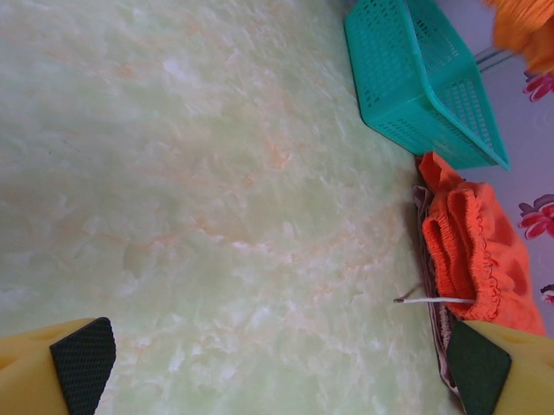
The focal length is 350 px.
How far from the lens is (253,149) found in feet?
1.01

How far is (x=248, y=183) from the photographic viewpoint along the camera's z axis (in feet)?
0.96

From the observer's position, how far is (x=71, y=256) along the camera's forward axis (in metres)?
0.18

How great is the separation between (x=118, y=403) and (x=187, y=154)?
0.16 metres

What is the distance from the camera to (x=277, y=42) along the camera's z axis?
0.39 metres

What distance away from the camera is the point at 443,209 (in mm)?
467

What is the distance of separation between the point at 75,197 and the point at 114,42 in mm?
120

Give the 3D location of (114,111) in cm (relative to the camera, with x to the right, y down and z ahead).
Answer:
(-10.7, -6.3, 22.6)

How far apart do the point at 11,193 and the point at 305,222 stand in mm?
226

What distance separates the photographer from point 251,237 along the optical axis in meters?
0.28

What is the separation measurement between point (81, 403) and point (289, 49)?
0.40 meters

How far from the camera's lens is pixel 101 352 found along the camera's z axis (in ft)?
0.29

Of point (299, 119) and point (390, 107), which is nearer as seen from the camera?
point (299, 119)

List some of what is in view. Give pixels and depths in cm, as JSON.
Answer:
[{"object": "folded orange shorts", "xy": [474, 252], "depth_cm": 42.5}, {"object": "basket", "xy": [417, 75], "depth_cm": 40.0}]

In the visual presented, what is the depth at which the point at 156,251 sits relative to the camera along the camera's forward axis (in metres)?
0.22

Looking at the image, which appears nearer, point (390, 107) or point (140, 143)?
point (140, 143)

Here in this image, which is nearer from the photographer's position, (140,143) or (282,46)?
(140,143)

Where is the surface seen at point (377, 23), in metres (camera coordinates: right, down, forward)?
(0.137, -0.251, 0.469)
